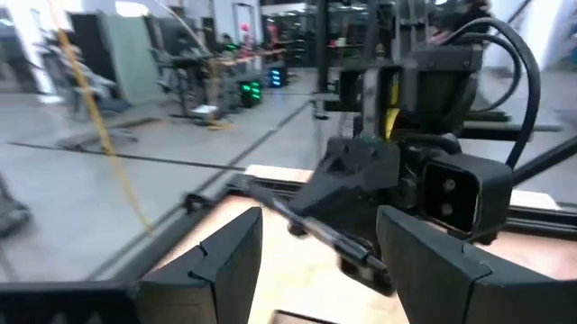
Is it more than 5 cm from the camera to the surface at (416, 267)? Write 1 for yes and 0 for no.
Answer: 1
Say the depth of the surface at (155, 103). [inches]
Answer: 217.9 in.
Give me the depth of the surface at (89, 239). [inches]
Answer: 79.8 in.
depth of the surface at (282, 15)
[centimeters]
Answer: 535.5 cm.
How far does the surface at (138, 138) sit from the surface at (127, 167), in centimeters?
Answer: 100.8 cm.
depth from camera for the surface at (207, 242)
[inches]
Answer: 3.0 in.
